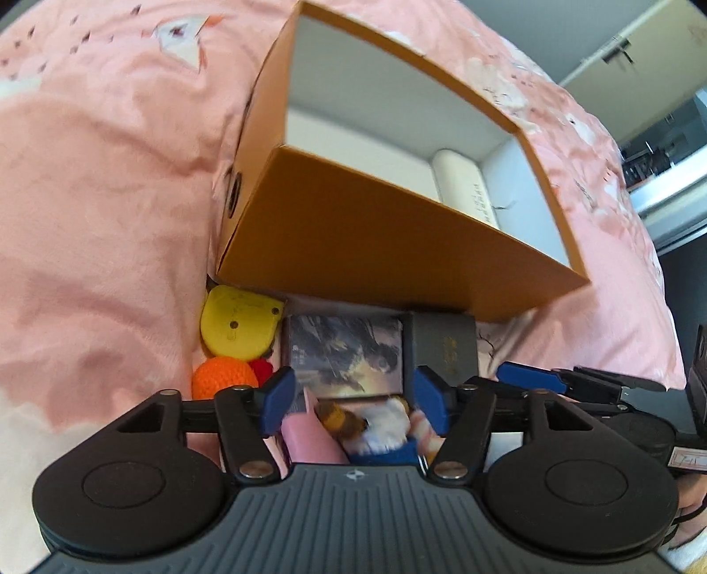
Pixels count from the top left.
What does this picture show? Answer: A black robotic gripper is over a bed with pink patterned bedding, where an open brown box with a white object inside sits beside a group of small colourful items.
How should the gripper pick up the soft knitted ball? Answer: Gently, with a light squeeze.
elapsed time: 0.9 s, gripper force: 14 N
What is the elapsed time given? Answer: 0.9 s
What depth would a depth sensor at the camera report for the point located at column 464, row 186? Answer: 35.4 cm.
